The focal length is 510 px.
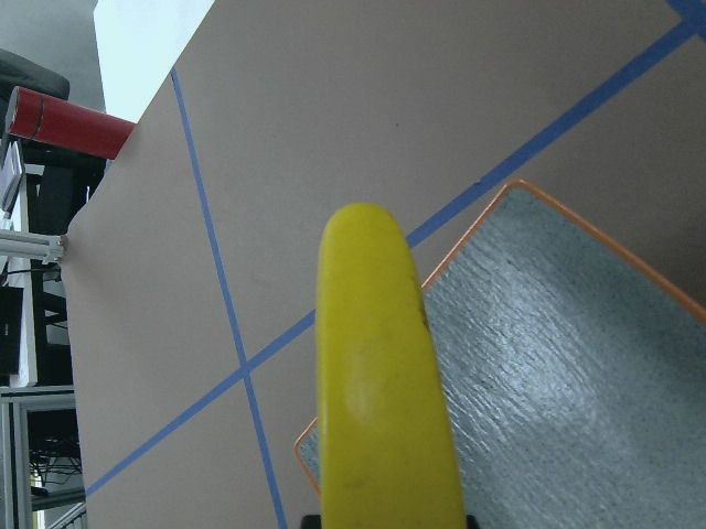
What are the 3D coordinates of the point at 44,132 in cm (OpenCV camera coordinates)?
(-41.2, -17.9, 68.2)

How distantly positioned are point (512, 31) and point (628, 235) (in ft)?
0.476

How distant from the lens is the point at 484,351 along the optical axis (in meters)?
0.241

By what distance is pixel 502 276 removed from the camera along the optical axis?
233 mm

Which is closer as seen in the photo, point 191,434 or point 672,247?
point 672,247

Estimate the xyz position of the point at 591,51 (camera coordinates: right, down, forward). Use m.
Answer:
(0.129, -0.116, 0.275)

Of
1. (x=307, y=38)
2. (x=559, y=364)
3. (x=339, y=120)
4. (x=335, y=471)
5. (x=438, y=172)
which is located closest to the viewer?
(x=335, y=471)

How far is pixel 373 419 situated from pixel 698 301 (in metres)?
0.199

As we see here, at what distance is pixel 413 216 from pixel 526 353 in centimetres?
14.4

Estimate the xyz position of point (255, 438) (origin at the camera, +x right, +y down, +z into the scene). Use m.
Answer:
(-0.085, 0.149, 0.444)

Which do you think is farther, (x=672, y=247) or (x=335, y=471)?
(x=672, y=247)

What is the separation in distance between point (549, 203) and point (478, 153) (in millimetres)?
109

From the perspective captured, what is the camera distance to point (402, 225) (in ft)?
1.161

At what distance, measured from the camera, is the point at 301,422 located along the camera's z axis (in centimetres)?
40.5

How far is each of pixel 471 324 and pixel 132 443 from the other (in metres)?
0.514

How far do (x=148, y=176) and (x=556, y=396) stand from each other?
0.574 m

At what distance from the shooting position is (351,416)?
0.339 feet

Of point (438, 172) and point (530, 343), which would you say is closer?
point (530, 343)

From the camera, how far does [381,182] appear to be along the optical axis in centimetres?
37.1

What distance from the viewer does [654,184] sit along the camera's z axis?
9.73 inches

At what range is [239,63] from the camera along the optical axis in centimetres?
52.4

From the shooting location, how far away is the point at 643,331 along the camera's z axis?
0.196 metres

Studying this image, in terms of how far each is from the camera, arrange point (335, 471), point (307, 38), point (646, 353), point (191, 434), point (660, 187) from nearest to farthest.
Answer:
point (335, 471)
point (646, 353)
point (660, 187)
point (307, 38)
point (191, 434)
